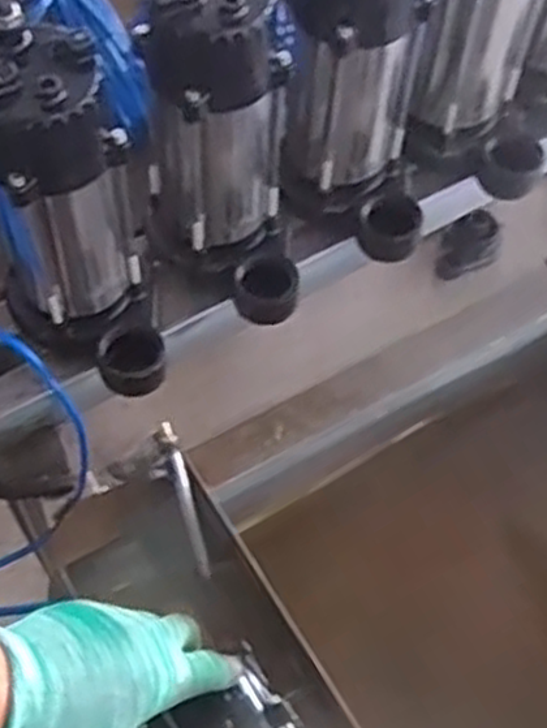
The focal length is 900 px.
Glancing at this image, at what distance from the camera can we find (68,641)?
0.46 metres

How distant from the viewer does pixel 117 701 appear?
44.7cm

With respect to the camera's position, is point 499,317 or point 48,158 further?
point 499,317

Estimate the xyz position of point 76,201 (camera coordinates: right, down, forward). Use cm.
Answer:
(-15.2, -12.0, 71.7)

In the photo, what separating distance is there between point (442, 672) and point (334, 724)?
230mm

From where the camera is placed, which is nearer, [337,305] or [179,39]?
[179,39]

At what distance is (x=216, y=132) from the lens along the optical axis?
0.72 meters

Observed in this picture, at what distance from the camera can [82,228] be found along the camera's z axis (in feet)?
2.42

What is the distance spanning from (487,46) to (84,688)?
0.63 meters

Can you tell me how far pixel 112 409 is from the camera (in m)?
1.59

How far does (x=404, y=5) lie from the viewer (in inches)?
27.80

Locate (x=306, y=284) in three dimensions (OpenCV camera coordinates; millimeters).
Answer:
(29, -68, 850)

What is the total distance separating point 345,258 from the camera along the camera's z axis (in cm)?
84.4

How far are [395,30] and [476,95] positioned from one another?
0.532 feet

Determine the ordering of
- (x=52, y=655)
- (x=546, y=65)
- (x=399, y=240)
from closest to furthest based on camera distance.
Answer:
(x=52, y=655) < (x=399, y=240) < (x=546, y=65)

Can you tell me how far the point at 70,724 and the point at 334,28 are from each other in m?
0.52

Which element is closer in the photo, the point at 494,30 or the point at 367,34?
the point at 367,34

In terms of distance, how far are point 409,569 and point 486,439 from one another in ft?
0.46

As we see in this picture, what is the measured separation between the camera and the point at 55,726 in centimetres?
43.2

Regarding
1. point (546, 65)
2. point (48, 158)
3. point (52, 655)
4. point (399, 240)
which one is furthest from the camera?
point (546, 65)

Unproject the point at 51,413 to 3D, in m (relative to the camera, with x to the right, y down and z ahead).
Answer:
(-0.188, 0.043, 0.756)

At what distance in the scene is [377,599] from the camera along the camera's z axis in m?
0.83

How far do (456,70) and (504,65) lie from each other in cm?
5.5
